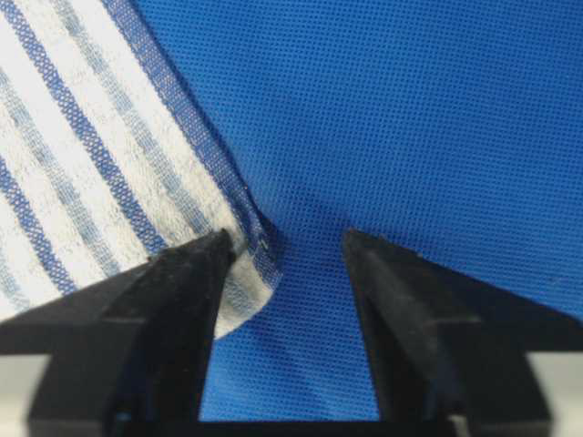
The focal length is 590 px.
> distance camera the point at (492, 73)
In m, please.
Depth: 0.168 m.
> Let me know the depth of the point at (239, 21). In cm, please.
About 17.0 cm from the camera.
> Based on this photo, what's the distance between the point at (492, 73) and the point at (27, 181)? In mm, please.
Around 136 mm, point to point.
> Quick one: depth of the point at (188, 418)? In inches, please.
About 4.5 in from the camera.
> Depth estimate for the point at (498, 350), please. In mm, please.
Maybe 80 mm.
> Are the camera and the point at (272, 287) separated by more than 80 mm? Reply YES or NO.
YES
